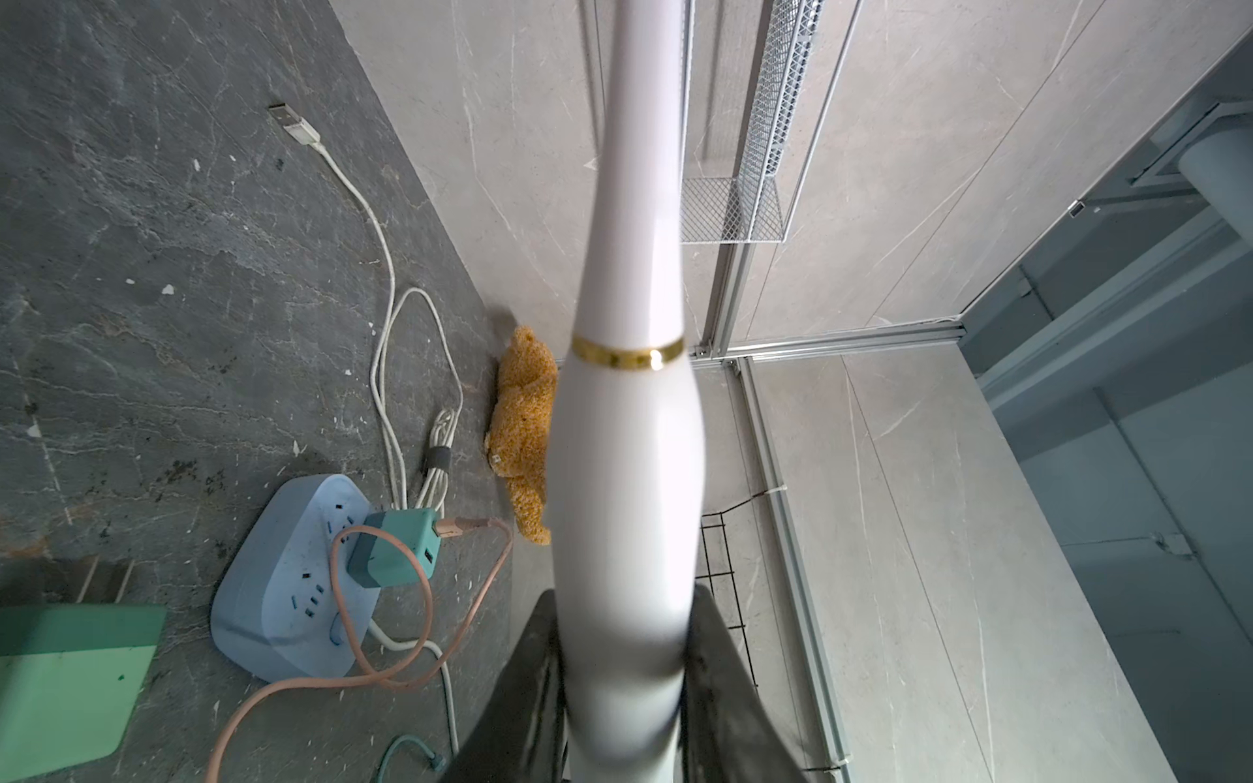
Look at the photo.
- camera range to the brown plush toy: 62.9 cm
